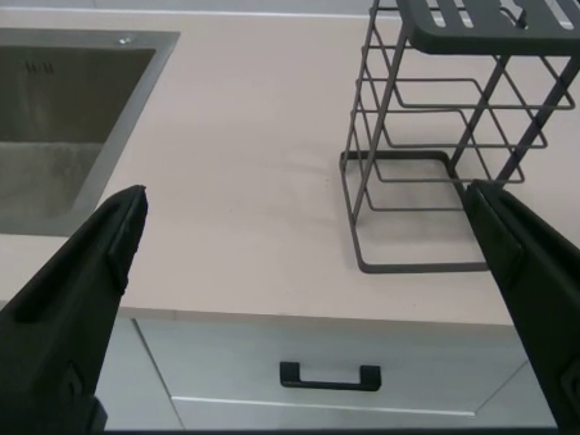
the depth at the spot at (x=240, y=207)? Answer in a sentence. -> The distance between the lens and the spot at (x=240, y=207) is 0.399 m.
Distance from camera to the spot at (x=439, y=134): does it exceed 0.4 m? True or false? -> True.
What depth would a depth sensor at the camera report for the spot at (x=413, y=87)? Answer in a sentence. -> The spot at (x=413, y=87) appears at a camera distance of 0.575 m.
Tell me if the spot at (x=216, y=318) is nearer to the camera than 0.2 m. True or false? -> False.
Between the spot at (x=511, y=208) and the spot at (x=240, y=207), what's the distance? Answer in a sentence. -> The vector from the spot at (x=511, y=208) to the spot at (x=240, y=207) has a length of 0.305 m.
the depth at the spot at (x=84, y=41)? Answer in a sentence. -> The camera sees the spot at (x=84, y=41) at a depth of 0.635 m.
Give me the depth of the spot at (x=570, y=139). Answer in a sentence. -> From where the picture was taken, the spot at (x=570, y=139) is about 0.504 m away.
